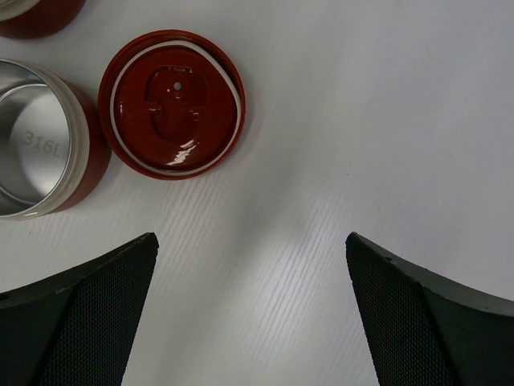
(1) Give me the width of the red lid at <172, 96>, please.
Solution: Around 0.114 meters across.
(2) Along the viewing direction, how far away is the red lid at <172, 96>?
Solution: The depth is 0.253 meters.
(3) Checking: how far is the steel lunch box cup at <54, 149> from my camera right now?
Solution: Around 0.264 meters.
